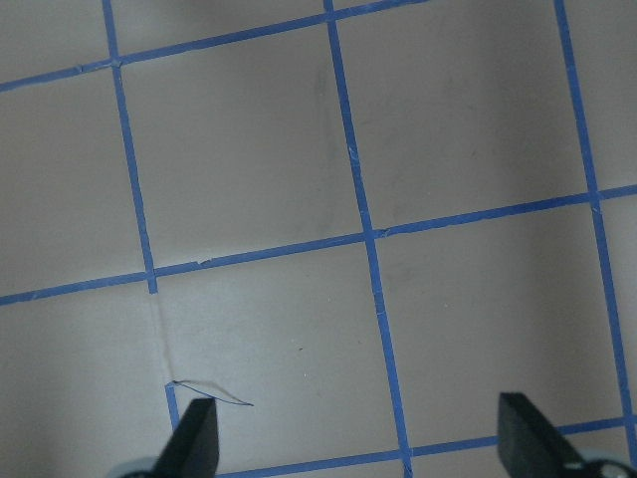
What's the distance from my viewpoint to the spot at (x=309, y=297)? Measure in centimeters. Answer in a sentence. -> Looking through the camera, the spot at (x=309, y=297) is about 50.6 cm away.
Guess how far the spot at (x=535, y=292) is from the lens. Measure in centimeters. Answer in a sentence. -> The spot at (x=535, y=292) has a depth from the camera of 49.0 cm.
What's the camera depth reading for the spot at (x=26, y=235)? Measure in centimeters. Answer in a sentence. -> The spot at (x=26, y=235) is at a depth of 52.6 cm.
How far into the scene is the spot at (x=546, y=432), counting from the camera? Measure in centimeters. Answer in a sentence. -> From where the picture was taken, the spot at (x=546, y=432) is about 11.8 cm away.
Along the viewing direction, how far away is the spot at (x=360, y=65)? Measure in centimeters. Answer in a sentence. -> In this image, the depth of the spot at (x=360, y=65) is roughly 49.6 cm.
How far is the spot at (x=288, y=182) from me, looking through this camera? Measure in centimeters. Answer in a sentence. -> The spot at (x=288, y=182) appears at a camera distance of 50.5 cm.
From the camera, how far is the spot at (x=549, y=419)? Measure in centimeters. Answer in a sentence. -> Relative to the camera, the spot at (x=549, y=419) sits at a depth of 49.2 cm.
